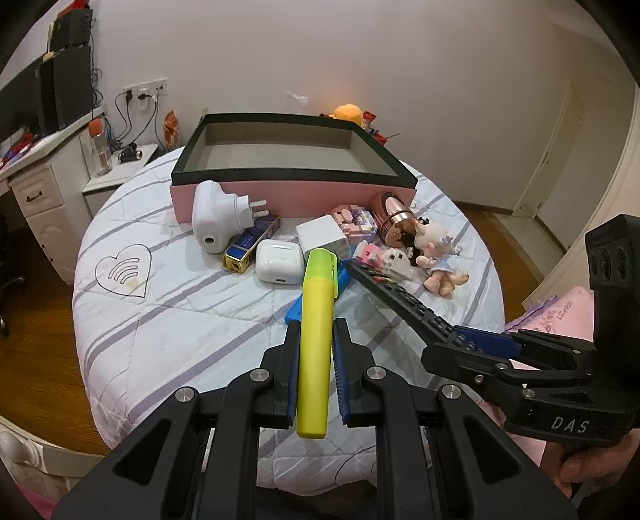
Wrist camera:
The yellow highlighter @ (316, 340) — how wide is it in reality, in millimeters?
About 14 mm, judging by the image.

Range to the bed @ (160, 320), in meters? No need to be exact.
Roughly 0.16 m from the viewpoint.

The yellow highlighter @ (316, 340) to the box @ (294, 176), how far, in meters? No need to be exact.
Roughly 0.18 m in a straight line.

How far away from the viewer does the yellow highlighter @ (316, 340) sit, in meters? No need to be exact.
The yellow highlighter @ (316, 340) sits about 0.10 m away.

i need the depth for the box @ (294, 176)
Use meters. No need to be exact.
The depth is 0.24 m.

